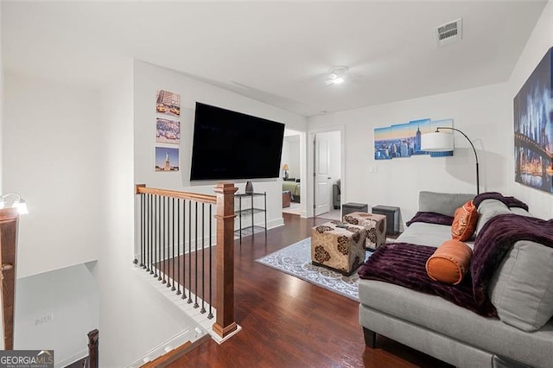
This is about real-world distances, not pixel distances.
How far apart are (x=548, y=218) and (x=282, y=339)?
2.34m

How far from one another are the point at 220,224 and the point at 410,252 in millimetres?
1528

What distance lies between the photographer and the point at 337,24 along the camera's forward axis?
2174mm

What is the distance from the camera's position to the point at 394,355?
1.59m

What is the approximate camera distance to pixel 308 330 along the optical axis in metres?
1.85

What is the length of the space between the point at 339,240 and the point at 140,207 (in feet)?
7.87

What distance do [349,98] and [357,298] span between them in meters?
3.39

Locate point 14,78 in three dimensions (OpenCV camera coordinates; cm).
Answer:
(-357, -144, 334)

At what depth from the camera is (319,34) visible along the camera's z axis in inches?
91.4

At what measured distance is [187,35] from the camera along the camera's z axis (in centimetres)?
237

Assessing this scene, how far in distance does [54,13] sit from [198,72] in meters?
1.43

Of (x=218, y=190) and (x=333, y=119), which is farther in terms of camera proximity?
(x=333, y=119)

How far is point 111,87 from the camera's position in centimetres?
350

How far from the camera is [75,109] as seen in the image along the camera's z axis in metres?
3.84

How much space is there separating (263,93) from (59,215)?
371 cm

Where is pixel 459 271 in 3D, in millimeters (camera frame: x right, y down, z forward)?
(1051, 504, 1408)

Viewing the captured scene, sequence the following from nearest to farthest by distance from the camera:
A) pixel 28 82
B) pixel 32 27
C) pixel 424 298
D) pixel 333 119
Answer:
pixel 424 298 < pixel 32 27 < pixel 28 82 < pixel 333 119

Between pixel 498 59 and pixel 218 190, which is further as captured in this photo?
pixel 498 59

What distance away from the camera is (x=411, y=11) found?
6.58ft

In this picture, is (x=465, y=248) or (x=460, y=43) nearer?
(x=465, y=248)

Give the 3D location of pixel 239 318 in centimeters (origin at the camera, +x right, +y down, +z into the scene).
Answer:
(-30, 111, 203)

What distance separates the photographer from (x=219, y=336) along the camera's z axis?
180 centimetres

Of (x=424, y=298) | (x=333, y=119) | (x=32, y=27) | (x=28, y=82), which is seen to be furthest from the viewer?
(x=333, y=119)
